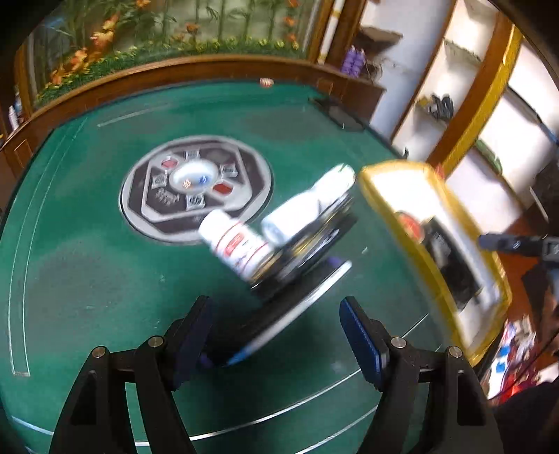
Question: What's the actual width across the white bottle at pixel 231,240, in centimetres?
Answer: 3.4

